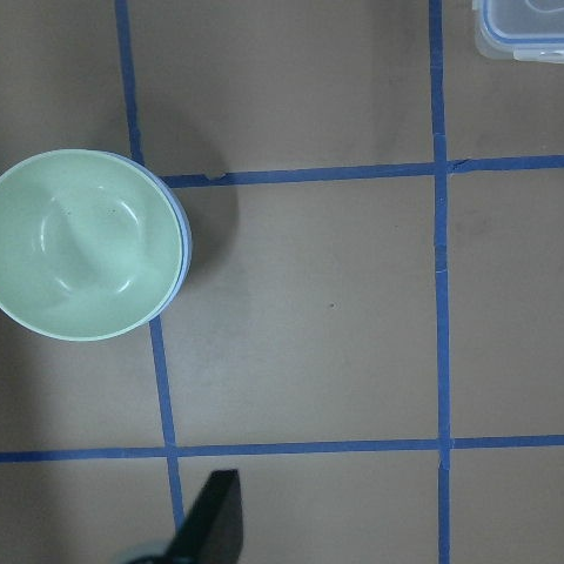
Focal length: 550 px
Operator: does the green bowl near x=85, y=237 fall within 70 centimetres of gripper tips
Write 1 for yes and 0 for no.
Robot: 1
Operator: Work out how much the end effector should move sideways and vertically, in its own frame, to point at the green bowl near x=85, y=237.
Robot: left 23.5 centimetres and up 6.2 centimetres
